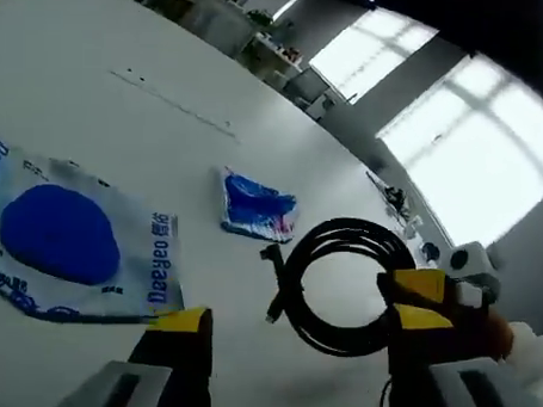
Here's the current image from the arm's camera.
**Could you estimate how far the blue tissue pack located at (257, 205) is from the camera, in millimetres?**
355 millimetres.

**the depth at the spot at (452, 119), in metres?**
2.013 metres.

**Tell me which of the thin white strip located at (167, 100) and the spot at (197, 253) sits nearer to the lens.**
The spot at (197, 253).

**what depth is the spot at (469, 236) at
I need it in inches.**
65.8 inches.

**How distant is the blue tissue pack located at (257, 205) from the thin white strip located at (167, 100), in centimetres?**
24.4 centimetres.

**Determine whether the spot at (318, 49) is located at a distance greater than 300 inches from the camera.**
No.

